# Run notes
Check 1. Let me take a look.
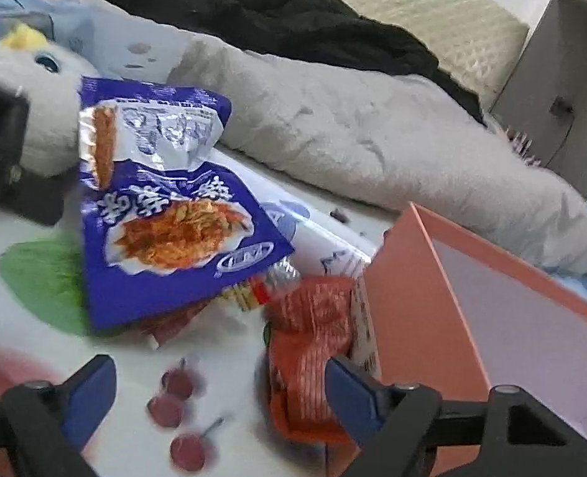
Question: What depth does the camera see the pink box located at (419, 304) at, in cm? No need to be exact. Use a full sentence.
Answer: Judging by eye, the pink box located at (419, 304) is 22 cm from the camera.

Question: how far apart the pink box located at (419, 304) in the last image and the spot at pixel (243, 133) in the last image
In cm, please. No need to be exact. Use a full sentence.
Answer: The spot at pixel (243, 133) in the last image lies at a distance from the pink box located at (419, 304) in the last image of about 32 cm.

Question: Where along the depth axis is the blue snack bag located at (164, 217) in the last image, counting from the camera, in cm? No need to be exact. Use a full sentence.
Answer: Along the camera's viewing axis, the blue snack bag located at (164, 217) in the last image is 27 cm out.

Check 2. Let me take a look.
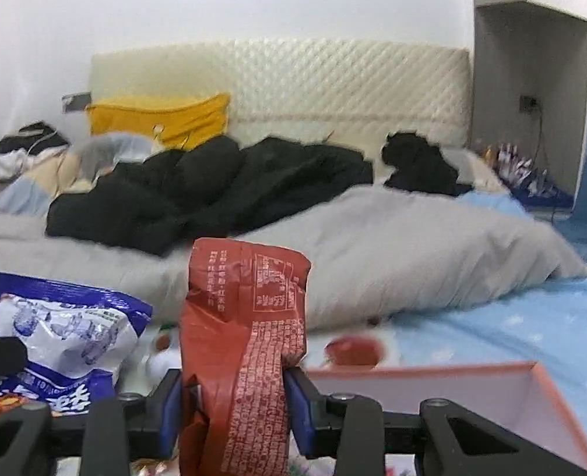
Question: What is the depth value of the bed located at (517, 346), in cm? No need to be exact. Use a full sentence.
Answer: The bed located at (517, 346) is at a depth of 66 cm.

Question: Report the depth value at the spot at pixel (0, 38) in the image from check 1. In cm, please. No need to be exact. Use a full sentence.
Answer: The distance between the camera and the spot at pixel (0, 38) in the image from check 1 comes out to 27 cm.

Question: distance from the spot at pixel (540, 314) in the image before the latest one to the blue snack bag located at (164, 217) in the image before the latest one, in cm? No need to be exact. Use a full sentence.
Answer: In the real scene, the spot at pixel (540, 314) in the image before the latest one and the blue snack bag located at (164, 217) in the image before the latest one are separated by 29 cm, point to point.

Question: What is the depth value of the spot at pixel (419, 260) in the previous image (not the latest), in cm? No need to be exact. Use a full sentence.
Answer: Looking through the camera, the spot at pixel (419, 260) in the previous image (not the latest) is about 24 cm away.

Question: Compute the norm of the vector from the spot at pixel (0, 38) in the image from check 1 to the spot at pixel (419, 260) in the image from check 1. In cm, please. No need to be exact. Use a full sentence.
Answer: As the crow flies, the spot at pixel (0, 38) in the image from check 1 to the spot at pixel (419, 260) in the image from check 1 is 32 cm.

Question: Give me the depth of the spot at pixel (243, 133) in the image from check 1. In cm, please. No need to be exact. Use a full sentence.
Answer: The spot at pixel (243, 133) in the image from check 1 lies at roughly 49 cm from the camera.

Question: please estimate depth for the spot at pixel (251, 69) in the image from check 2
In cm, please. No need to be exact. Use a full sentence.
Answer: The spot at pixel (251, 69) in the image from check 2 is at a depth of 185 cm.

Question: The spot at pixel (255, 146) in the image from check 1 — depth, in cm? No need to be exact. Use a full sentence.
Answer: In camera coordinates, the spot at pixel (255, 146) in the image from check 1 has a depth of 49 cm.

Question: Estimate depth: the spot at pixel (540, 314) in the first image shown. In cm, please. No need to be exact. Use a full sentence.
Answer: Along the camera's viewing axis, the spot at pixel (540, 314) in the first image shown is 33 cm out.

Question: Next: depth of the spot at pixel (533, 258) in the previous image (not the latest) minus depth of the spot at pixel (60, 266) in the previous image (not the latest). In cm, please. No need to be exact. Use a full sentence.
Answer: The additional distance from the camera to the spot at pixel (533, 258) in the previous image (not the latest), beyond the spot at pixel (60, 266) in the previous image (not the latest), is 42 cm.

